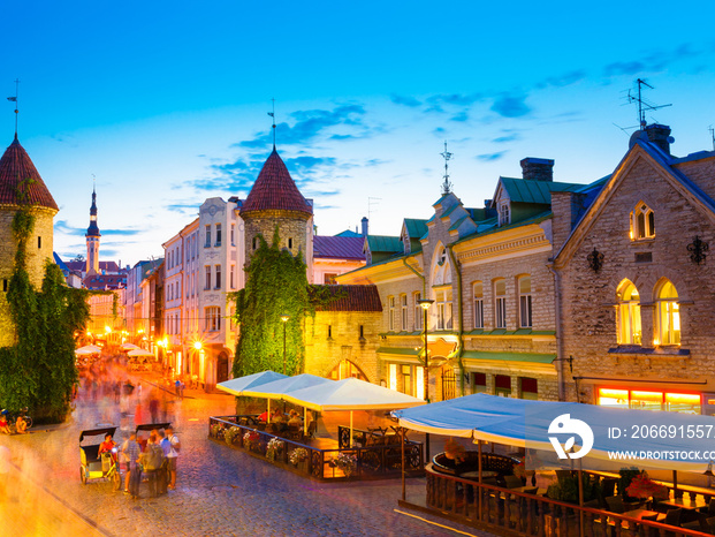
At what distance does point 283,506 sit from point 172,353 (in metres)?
52.6

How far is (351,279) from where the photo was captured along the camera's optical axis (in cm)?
4325

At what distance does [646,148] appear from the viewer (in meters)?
19.9

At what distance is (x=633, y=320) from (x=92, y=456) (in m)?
16.2

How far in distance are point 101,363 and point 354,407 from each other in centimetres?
6609

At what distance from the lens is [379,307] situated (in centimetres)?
3847

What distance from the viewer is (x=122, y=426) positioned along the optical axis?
3094 cm

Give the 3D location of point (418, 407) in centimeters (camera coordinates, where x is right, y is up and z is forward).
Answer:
(143, -325, 1603)

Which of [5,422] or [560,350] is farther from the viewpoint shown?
[5,422]

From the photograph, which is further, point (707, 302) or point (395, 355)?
point (395, 355)

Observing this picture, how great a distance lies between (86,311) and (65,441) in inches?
364

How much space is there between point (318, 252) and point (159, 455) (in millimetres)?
43969

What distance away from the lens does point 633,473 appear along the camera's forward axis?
44.8 ft

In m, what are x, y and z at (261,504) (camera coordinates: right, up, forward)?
(-2.27, -5.59, 16.16)

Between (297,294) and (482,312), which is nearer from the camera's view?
(482,312)

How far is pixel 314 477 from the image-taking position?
752 inches

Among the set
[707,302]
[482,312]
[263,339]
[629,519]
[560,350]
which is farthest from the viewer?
[263,339]

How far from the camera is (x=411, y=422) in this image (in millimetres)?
15161

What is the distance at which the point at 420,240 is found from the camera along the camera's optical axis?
110ft

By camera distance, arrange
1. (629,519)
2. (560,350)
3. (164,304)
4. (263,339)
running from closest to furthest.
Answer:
(629,519) < (560,350) < (263,339) < (164,304)

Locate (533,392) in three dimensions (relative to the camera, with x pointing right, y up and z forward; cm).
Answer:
(634, -446, 2475)

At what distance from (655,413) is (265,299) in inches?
967

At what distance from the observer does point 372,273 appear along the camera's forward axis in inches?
1549
